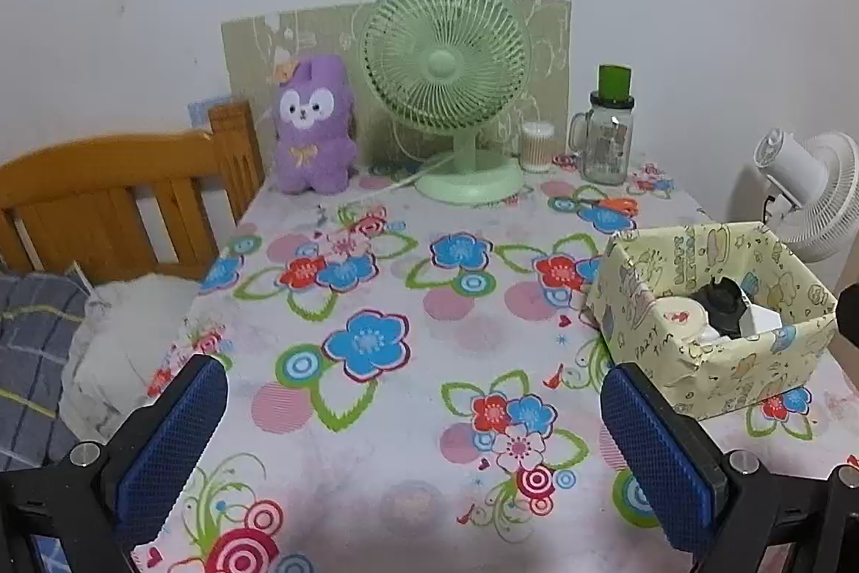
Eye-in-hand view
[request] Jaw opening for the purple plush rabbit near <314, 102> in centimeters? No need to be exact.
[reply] Looks like 12 cm.
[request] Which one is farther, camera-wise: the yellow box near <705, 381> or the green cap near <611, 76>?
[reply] The green cap lies farther out.
